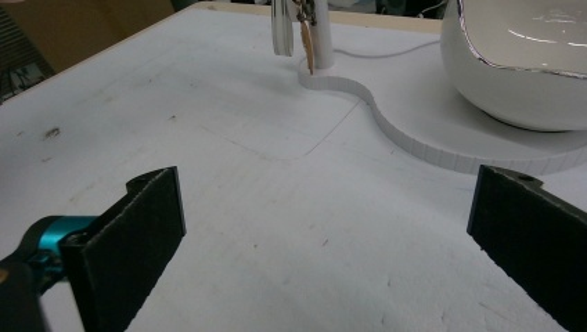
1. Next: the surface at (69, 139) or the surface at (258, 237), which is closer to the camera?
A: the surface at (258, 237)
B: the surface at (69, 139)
A: the surface at (258, 237)
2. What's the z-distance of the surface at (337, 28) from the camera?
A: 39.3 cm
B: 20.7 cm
A: 39.3 cm
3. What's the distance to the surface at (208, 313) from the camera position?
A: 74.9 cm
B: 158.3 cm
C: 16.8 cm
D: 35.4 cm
C: 16.8 cm
